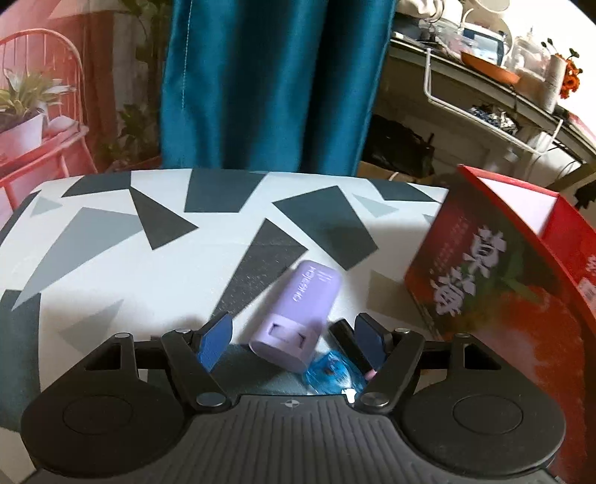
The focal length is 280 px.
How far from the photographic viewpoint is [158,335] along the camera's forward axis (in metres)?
0.172

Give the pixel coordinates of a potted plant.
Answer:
(34, 112)

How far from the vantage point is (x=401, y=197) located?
37.5cm

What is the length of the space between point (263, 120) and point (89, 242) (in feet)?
0.814

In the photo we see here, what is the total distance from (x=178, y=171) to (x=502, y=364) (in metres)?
0.383

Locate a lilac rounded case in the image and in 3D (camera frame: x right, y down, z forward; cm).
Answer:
(298, 317), at (0.3, 4.2, 17.7)

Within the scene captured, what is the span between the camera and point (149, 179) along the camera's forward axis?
320mm

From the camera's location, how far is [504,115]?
44.7 cm

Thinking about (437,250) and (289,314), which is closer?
(289,314)

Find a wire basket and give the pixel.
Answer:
(480, 100)

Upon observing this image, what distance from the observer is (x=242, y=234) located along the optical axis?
265 millimetres

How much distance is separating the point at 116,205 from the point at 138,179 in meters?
0.063

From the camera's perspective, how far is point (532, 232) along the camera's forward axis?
113mm

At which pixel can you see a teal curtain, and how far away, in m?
[268,81], 0.288 m

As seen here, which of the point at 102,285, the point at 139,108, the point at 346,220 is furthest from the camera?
the point at 139,108

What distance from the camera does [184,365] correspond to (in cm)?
7.4

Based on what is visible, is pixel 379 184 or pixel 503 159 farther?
pixel 503 159

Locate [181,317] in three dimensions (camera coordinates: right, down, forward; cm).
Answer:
(-8.0, 4.7, 18.7)

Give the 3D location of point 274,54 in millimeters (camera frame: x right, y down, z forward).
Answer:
(-21, -228, 262)

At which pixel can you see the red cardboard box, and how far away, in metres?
(495, 298), 0.141 metres

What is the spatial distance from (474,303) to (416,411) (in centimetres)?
14.5

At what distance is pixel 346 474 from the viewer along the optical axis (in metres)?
0.038
